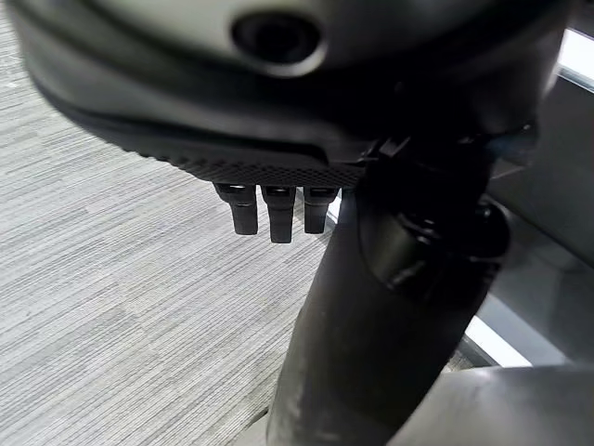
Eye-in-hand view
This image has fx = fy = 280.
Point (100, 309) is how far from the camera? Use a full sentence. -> The camera sees point (100, 309) at a depth of 57.2 cm.
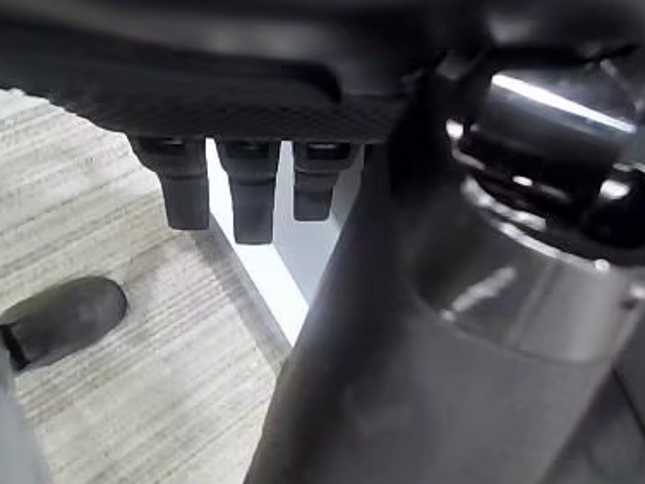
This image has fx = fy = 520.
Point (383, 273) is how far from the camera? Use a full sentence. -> The camera sees point (383, 273) at a depth of 6.4 cm.
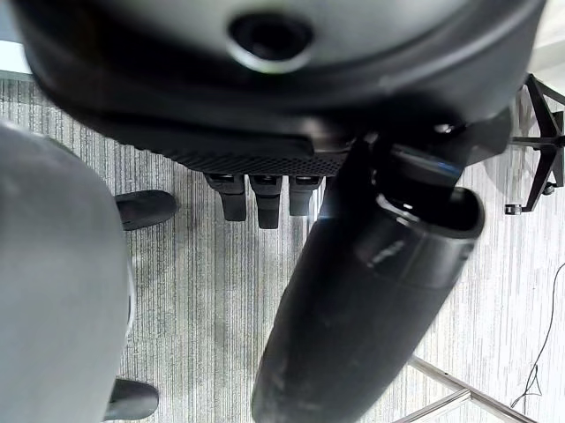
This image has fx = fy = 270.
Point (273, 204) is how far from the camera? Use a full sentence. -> The camera sees point (273, 204) at a depth of 17.2 cm.
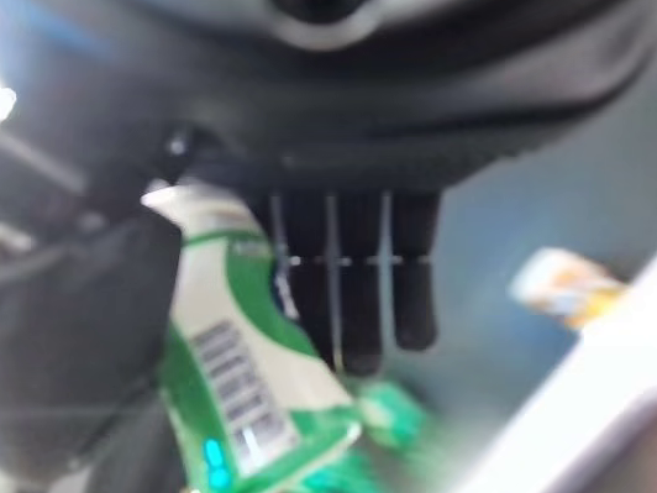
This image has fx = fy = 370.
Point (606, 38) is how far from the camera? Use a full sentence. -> The camera sees point (606, 38) at a depth of 4.8 cm.
